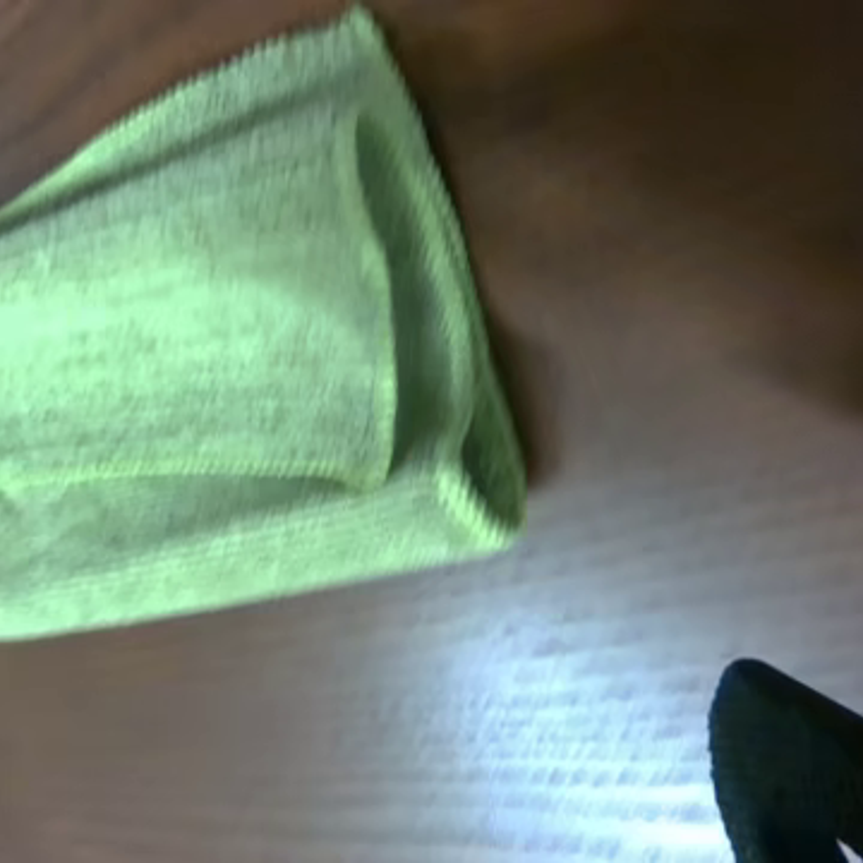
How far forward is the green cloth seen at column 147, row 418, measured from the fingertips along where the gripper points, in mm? Roughly 95 mm.
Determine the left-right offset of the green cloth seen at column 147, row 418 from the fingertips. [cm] 4.3 cm to the left, approximately.
